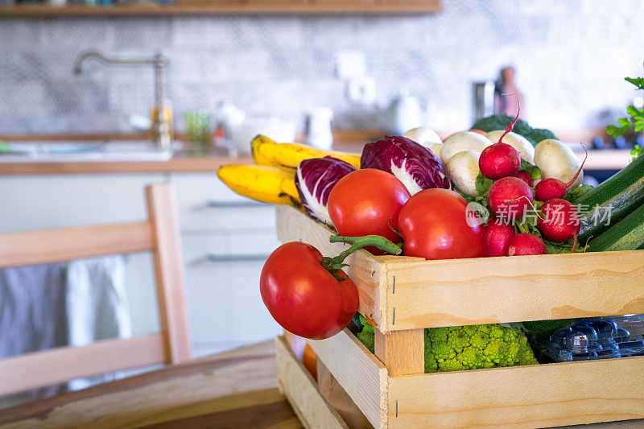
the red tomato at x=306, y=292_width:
79 millimetres.
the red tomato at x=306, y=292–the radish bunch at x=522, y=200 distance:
180 millimetres.
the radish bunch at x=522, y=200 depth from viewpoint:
735 millimetres.
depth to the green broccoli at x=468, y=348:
753 millimetres.
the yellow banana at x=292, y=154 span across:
30 millimetres.
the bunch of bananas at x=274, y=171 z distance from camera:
996 millimetres.
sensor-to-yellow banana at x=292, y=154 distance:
1028 millimetres.
